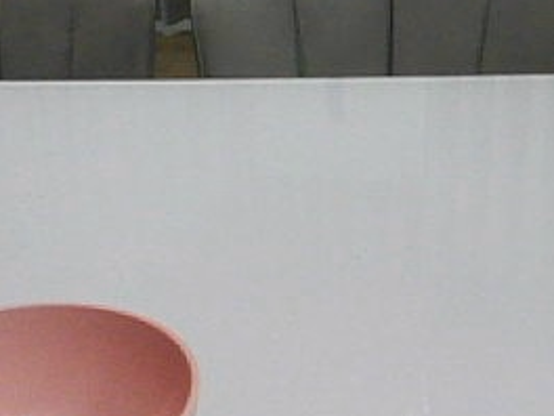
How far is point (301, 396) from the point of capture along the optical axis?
18.00 inches

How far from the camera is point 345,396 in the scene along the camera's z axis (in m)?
0.456

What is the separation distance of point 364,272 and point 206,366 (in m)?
0.122

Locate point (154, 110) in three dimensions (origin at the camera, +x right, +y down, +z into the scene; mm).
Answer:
(-101, -80, 850)

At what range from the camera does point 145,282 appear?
0.567 metres

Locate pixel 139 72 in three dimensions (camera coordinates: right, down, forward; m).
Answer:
(-0.164, -0.161, 1.239)

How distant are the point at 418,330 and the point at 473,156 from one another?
0.799 feet

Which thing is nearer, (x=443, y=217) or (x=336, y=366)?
(x=336, y=366)

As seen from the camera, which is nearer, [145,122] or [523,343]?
[523,343]

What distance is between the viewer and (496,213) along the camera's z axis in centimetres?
63.3

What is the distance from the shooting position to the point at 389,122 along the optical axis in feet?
2.599

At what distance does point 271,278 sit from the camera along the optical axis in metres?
0.563

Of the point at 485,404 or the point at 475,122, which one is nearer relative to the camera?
the point at 485,404

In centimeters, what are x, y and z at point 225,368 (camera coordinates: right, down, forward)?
(-2.4, 7.5, 48.1)

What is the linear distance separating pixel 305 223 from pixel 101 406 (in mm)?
239

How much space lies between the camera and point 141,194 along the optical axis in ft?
2.235

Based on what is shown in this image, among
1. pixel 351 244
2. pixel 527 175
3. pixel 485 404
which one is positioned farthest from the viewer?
pixel 527 175

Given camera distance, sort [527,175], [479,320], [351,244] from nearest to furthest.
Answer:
[479,320]
[351,244]
[527,175]

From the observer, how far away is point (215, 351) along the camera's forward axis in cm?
49.6

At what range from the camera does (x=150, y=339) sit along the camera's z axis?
41.0 centimetres

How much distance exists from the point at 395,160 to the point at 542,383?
0.925ft

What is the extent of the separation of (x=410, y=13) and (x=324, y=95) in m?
0.423

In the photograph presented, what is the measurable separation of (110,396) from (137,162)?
0.340 meters
